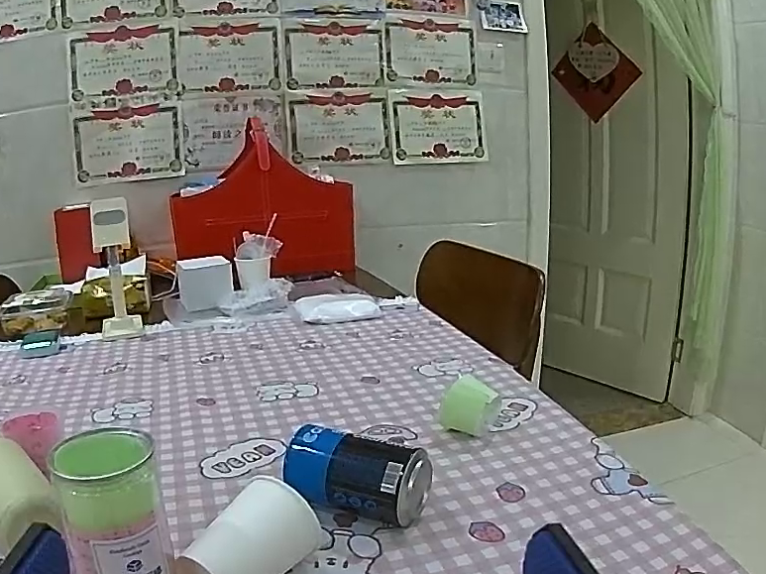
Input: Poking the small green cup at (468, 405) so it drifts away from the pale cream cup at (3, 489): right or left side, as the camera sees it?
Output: left
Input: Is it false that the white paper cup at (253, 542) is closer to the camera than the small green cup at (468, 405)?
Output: no
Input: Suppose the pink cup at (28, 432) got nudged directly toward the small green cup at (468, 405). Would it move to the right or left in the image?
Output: right
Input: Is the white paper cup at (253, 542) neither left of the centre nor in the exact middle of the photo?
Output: no
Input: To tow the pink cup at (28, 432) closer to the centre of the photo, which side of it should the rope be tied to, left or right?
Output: right
